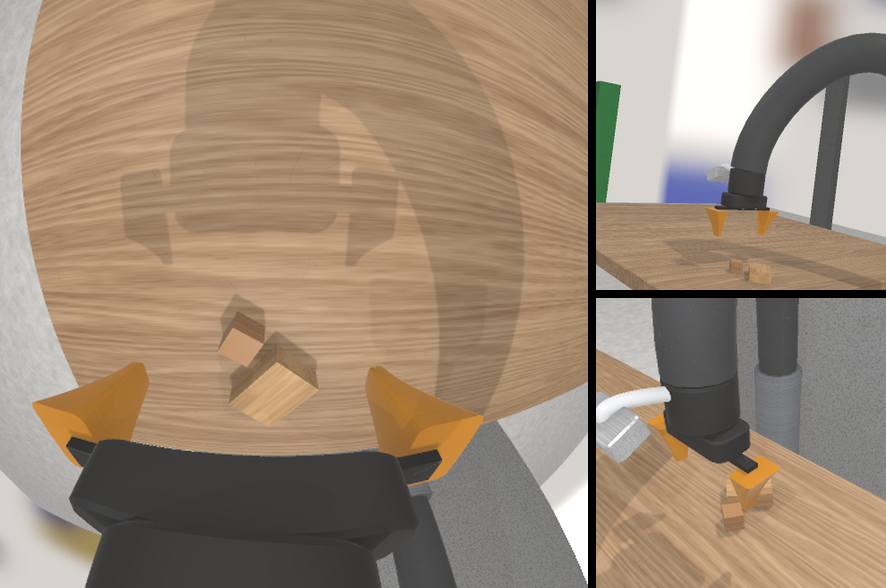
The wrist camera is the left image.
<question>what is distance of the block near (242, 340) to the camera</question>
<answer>approx. 168 mm</answer>
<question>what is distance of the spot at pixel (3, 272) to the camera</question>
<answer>approx. 733 mm</answer>
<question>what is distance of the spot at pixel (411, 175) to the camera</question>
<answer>approx. 153 mm</answer>
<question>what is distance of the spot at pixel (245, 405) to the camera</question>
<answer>approx. 193 mm</answer>
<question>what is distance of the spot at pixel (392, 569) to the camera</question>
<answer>approx. 314 mm</answer>
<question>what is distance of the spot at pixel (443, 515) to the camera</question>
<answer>approx. 409 mm</answer>
